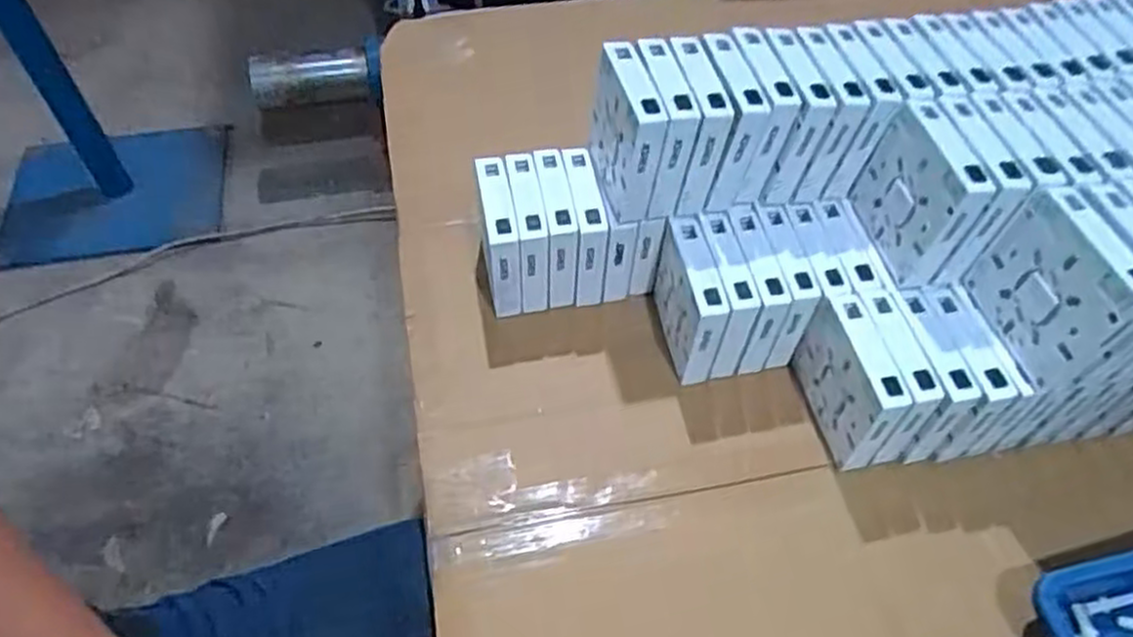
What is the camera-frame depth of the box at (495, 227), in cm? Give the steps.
Opposite edges: (491, 157), (509, 317)
Physical size across the view ≈ 12.2 cm
Size in the image = √((509 − 491)² + (317 − 157)²) = 161 px
Focal length ≈ 760 px
Depth = focal length × physical size ÷ size in the image = 760 × 12.2 ÷ 161 = 57.6 cm
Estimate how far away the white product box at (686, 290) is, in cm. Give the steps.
Opposite edges: (668, 225), (711, 366)
Physical size across the view ≈ 10.6 cm
Size in the image = √((711 − 668)² + (366 − 225)²) = 147 px
Depth = focal length × physical size ÷ size in the image = 760 × 10.6 ÷ 147 = 54.8 cm
